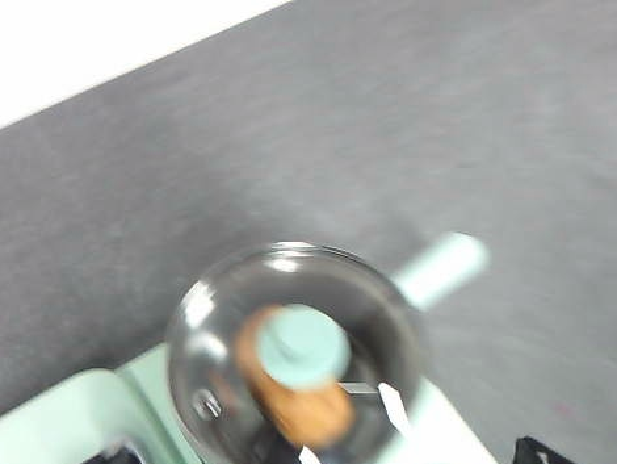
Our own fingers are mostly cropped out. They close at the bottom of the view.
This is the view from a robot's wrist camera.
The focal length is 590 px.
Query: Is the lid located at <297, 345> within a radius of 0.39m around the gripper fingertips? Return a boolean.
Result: true
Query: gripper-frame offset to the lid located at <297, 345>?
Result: left: 0.015m, down: 0.056m, forward: 0.191m
